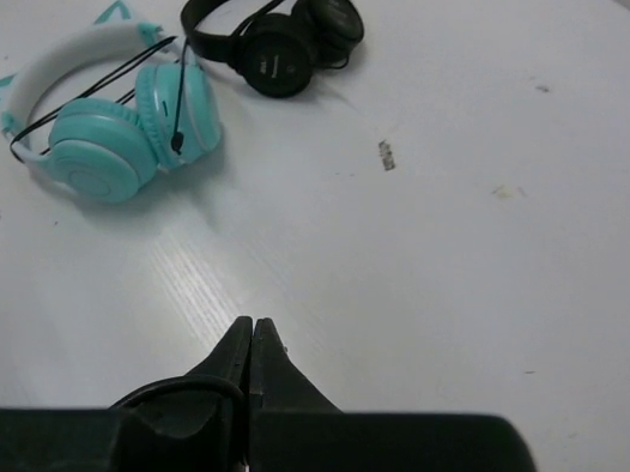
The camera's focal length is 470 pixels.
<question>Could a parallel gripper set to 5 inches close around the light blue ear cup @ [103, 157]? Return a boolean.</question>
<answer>True</answer>
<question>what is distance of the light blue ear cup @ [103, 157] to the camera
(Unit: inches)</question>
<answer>13.3 inches.</answer>
